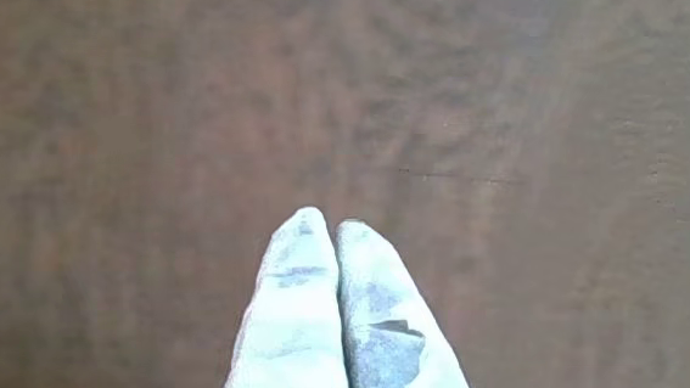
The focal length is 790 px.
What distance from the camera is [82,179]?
564mm

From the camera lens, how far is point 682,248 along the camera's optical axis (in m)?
0.61

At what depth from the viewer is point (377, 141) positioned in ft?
1.93

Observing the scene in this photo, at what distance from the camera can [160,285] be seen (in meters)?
0.57

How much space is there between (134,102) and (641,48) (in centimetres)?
37.0

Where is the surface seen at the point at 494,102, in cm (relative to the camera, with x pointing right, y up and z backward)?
(10.6, 6.4, -59.7)

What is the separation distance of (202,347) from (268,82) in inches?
7.88

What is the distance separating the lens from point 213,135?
0.57m

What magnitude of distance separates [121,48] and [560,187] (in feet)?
1.10

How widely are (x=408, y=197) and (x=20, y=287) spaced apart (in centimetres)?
29.4

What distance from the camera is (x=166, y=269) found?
0.57 meters

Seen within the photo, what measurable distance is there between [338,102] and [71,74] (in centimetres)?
19.5

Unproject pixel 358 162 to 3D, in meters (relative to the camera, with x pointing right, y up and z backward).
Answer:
(0.008, 0.022, -0.585)

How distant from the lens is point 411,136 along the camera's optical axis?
1.936 ft

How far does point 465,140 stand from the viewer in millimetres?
595

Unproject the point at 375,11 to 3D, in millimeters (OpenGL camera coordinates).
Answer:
(20, 130, -589)

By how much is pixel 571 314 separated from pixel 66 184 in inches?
15.22

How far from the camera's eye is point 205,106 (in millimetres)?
575
